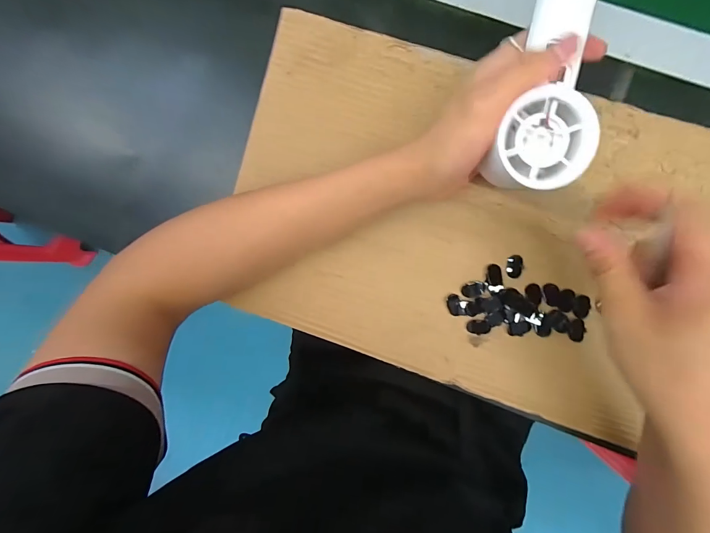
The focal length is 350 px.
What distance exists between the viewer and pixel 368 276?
30.8 cm

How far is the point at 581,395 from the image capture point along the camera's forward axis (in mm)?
307

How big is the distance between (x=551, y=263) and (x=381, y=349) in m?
0.163

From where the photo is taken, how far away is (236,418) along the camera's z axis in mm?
399

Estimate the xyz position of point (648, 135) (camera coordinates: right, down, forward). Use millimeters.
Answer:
(236, -105, 280)

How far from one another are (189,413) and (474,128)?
14.11 inches

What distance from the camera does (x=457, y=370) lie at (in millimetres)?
311

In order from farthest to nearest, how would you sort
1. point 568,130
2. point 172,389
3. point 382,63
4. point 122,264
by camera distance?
point 172,389, point 382,63, point 122,264, point 568,130

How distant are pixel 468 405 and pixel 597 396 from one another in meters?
0.157

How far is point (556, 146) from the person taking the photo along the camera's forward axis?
218mm

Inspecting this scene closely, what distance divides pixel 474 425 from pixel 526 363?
159mm

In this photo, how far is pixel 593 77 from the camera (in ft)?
0.935

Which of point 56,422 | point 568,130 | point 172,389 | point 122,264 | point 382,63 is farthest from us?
point 172,389

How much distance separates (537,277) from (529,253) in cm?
2.2

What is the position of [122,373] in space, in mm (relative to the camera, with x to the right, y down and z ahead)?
(-140, 65, 210)

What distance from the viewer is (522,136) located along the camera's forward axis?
0.715ft

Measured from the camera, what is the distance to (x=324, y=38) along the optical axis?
30.0cm

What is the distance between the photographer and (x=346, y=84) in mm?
301

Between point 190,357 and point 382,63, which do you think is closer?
point 382,63

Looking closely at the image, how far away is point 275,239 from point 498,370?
0.742ft

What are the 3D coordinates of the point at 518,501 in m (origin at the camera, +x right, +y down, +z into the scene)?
(0.198, 0.284, 0.418)

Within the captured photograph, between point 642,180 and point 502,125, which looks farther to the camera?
point 642,180

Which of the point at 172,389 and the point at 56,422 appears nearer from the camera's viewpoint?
the point at 56,422
